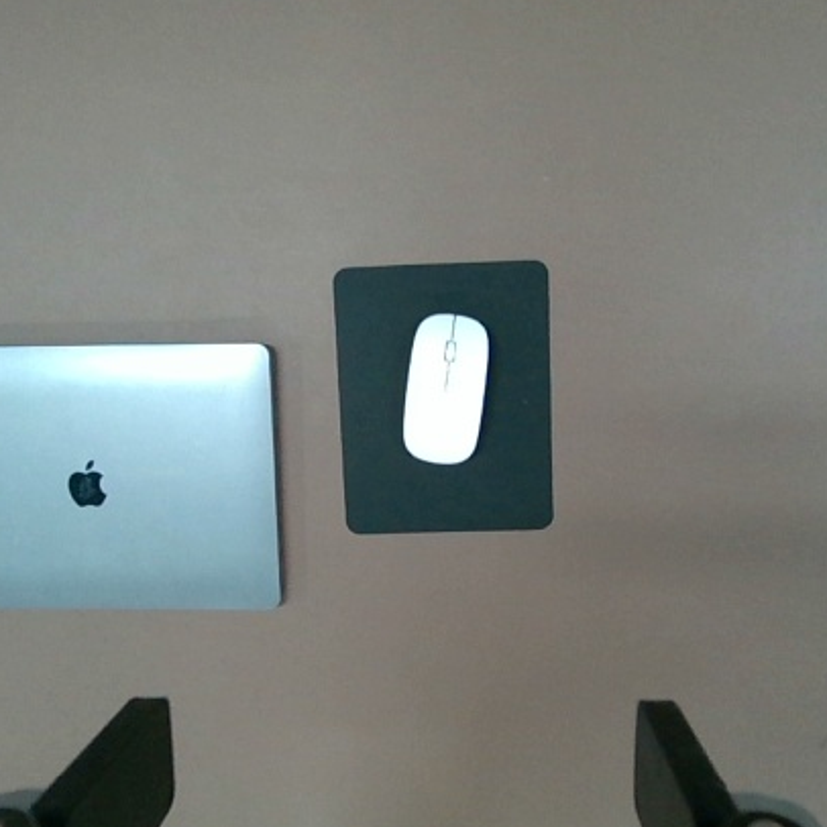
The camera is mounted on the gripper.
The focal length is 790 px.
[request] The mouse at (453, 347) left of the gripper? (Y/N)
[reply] N
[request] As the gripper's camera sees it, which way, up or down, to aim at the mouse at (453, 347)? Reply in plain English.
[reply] Up in the wrist-cam view.
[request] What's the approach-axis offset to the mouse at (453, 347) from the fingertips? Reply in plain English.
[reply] Roughly 43.6 centimeters.
